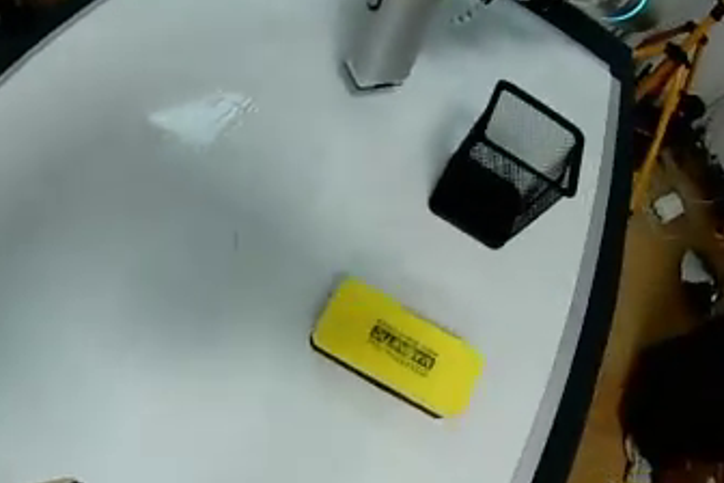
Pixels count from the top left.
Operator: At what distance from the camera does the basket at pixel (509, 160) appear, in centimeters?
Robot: 26.8 cm.
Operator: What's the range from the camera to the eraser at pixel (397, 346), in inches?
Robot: 11.2 in.
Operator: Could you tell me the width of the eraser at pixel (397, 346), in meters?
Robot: 0.052 m.
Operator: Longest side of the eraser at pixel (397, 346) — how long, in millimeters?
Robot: 112 mm.
